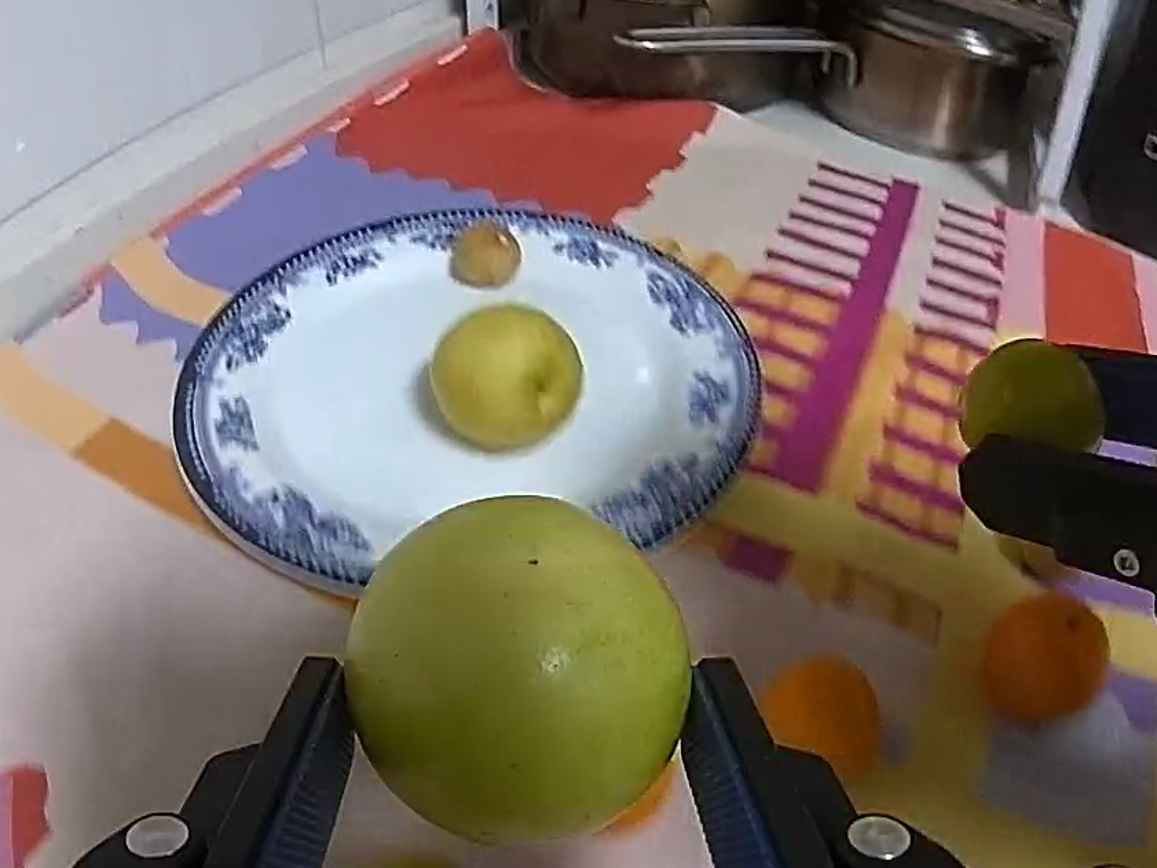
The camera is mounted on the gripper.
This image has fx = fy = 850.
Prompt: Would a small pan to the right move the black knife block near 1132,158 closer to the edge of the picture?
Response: no

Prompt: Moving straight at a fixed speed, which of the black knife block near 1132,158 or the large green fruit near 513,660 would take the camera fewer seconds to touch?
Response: the large green fruit

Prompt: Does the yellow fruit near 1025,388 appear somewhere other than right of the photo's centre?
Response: no

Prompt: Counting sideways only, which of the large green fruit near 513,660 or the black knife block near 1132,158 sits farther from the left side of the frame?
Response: the black knife block

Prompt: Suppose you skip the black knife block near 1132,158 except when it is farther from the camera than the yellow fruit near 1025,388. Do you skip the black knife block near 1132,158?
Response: no

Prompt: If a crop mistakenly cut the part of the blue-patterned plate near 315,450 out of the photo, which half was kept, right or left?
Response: right

